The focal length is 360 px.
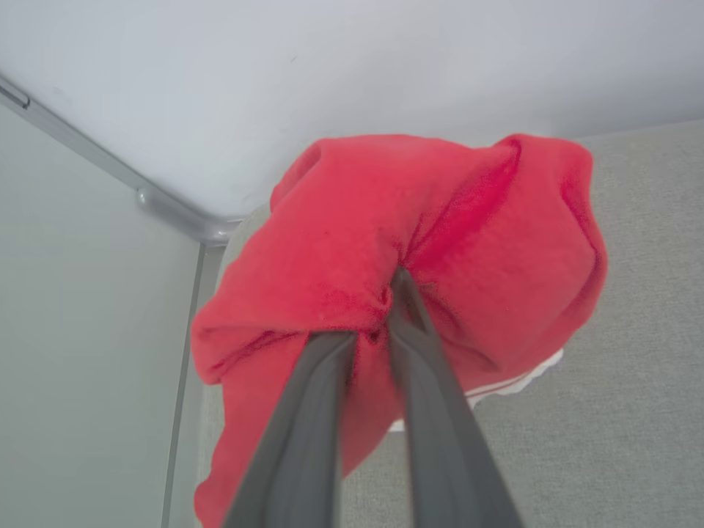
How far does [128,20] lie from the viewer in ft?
1.249

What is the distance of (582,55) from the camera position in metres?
0.388

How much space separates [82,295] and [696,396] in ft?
2.240

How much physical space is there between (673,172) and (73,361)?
72.2cm

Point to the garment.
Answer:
(464, 213)

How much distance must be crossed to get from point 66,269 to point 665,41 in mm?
804

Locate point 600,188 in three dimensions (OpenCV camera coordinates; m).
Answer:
(0.234, -0.072, 0.310)

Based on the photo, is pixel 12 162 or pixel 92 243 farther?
pixel 92 243

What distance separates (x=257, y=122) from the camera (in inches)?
20.42

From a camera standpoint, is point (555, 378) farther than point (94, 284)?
No

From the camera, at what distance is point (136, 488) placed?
552 mm

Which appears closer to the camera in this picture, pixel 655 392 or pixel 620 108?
pixel 655 392

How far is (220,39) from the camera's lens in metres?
0.399

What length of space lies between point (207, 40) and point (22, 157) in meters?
0.276

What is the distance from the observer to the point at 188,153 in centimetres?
58.8

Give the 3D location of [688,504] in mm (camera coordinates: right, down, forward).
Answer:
(224, 163, 210)

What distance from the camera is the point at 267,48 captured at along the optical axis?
407 millimetres

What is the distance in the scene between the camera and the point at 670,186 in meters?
0.293
